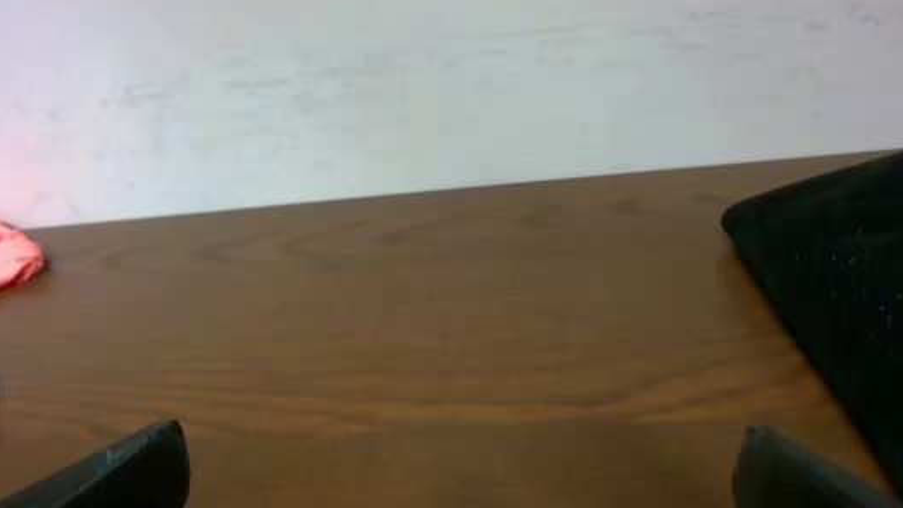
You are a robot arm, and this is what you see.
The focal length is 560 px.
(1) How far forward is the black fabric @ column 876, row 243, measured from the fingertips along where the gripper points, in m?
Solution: Close to 0.233 m.
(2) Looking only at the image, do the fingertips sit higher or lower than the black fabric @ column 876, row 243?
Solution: The fingertips are lower in the image.
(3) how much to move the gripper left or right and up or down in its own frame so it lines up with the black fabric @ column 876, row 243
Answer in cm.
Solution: Move the gripper 24.4 cm right and 5.4 cm down.
